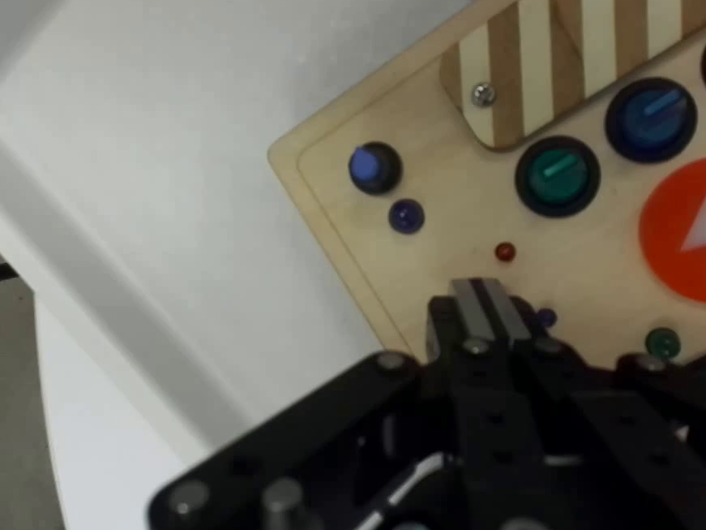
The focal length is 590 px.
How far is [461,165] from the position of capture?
17.1cm

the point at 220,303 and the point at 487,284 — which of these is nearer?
the point at 487,284

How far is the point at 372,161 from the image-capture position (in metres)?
0.161

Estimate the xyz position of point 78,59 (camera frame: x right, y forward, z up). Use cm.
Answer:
(-10.6, 23.0, 7.9)

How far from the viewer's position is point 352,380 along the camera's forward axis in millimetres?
115

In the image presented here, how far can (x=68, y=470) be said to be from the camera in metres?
0.262

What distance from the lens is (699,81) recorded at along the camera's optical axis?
0.510ft

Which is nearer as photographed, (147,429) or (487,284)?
(487,284)

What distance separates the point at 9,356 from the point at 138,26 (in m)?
1.128

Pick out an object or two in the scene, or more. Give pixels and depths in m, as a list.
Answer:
- light-wood board (437, 149): 0.172 m

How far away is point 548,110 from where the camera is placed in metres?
0.160

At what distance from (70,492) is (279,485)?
8.59 inches

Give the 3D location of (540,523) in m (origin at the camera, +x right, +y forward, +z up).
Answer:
(0.023, 0.074, -0.032)

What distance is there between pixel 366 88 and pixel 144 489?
19.1 cm

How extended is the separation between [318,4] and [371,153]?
79 millimetres

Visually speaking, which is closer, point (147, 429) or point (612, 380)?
point (612, 380)

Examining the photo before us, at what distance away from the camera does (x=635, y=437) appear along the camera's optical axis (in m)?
0.094

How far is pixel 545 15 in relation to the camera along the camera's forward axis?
0.158 m
